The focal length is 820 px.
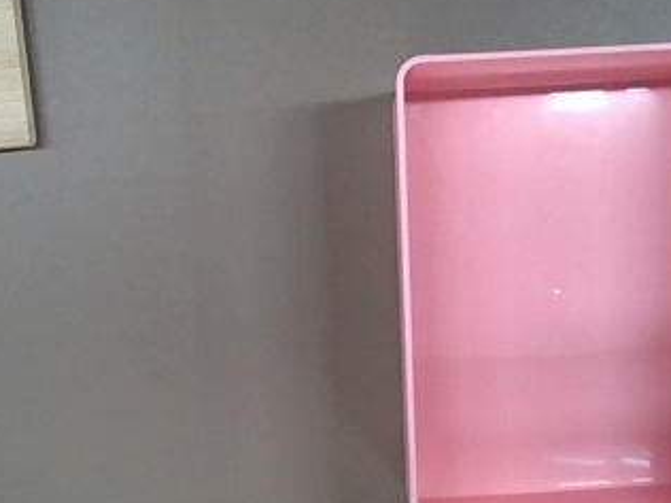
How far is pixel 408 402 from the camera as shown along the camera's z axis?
0.506m

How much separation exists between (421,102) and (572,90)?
0.345ft

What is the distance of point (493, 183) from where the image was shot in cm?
59.0

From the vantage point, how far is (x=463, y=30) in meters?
0.581

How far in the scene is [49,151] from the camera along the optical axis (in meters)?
0.576

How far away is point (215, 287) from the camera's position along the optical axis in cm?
59.0

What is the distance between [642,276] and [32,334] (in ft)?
1.455

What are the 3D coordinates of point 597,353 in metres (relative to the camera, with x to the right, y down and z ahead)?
(0.191, 0.075, 0.605)

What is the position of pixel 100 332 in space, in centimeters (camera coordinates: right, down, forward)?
(-17.1, 5.9, 58.9)

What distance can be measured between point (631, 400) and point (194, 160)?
0.364 m

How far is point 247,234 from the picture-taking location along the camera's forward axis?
0.587 m

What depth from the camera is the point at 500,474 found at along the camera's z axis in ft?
2.001

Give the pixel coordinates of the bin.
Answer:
[410, 310]

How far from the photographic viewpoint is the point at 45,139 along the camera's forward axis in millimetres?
575

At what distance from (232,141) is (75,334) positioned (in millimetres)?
180
